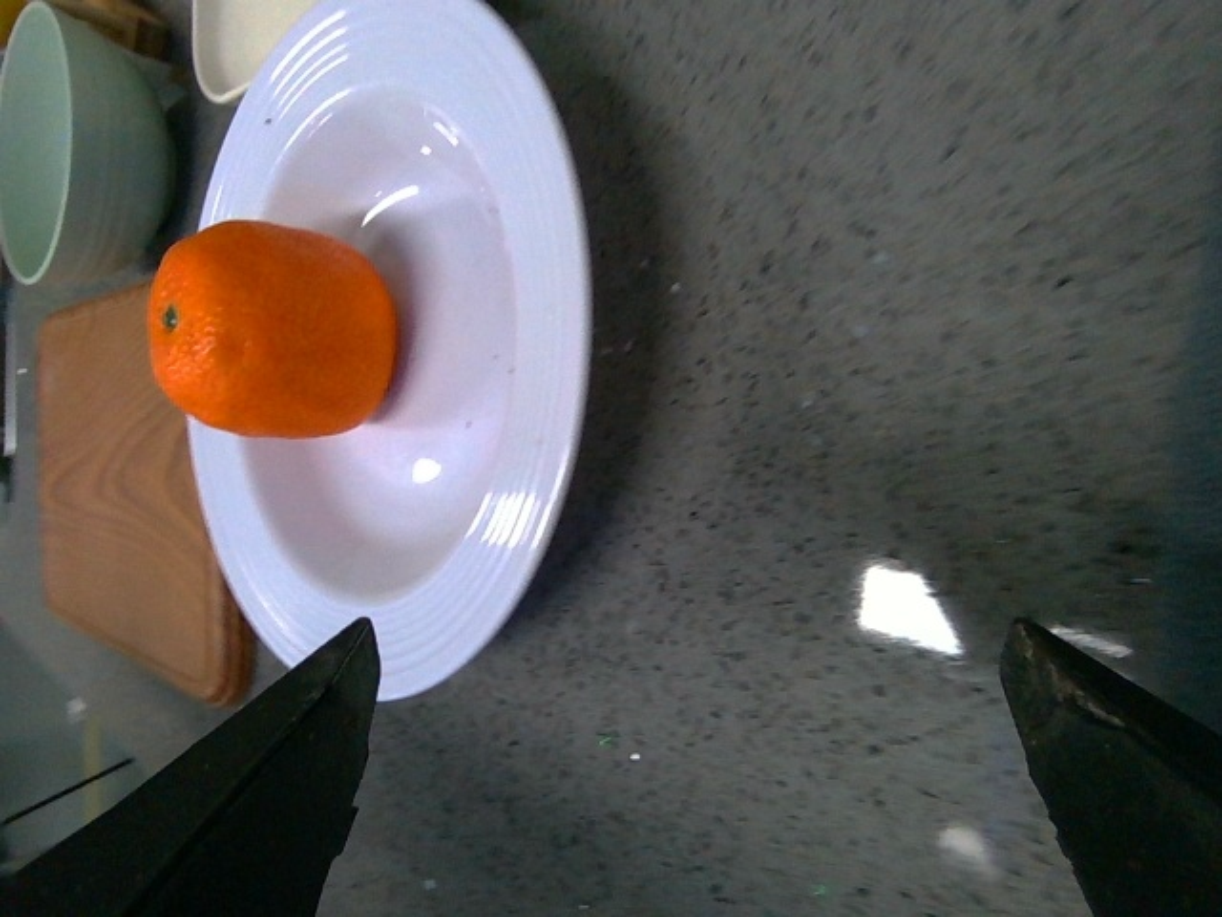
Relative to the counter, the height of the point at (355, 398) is 0.029 metres.
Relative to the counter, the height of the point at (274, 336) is 0.060 metres.
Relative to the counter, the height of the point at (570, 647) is 0.000 metres.
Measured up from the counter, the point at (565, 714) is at 0.000 metres.
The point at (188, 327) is 0.077 metres above the counter.
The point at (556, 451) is 0.035 metres above the counter.
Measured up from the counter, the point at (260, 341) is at 0.064 metres.
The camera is 0.167 metres above the counter.
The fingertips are 0.086 metres off the counter.
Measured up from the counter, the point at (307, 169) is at 0.028 metres.
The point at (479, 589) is 0.037 metres above the counter.
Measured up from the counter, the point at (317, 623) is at 0.038 metres.
